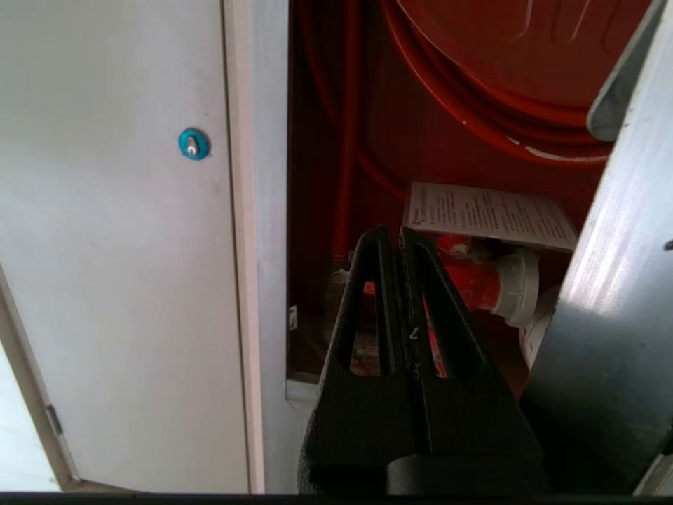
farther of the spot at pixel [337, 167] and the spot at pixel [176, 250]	the spot at pixel [176, 250]
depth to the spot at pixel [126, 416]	109.8 centimeters
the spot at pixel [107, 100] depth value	71.1 centimeters
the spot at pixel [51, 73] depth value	70.9 centimeters
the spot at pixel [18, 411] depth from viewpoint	111.6 centimeters
